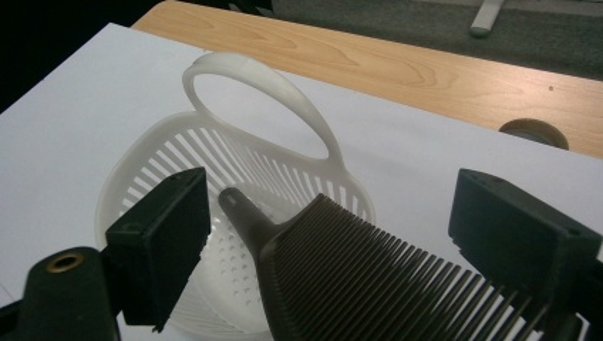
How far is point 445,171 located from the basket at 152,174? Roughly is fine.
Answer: 203 millimeters
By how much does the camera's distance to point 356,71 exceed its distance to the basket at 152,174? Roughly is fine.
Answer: 134 millimeters
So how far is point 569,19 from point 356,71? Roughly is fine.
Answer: 1256 millimeters
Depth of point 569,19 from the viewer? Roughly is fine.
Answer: 1095 millimeters
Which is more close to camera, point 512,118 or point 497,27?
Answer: point 512,118
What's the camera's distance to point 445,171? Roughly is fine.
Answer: 228 millimeters
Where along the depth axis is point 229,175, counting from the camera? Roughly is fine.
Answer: 235 millimeters
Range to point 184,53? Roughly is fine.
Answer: 378 millimeters
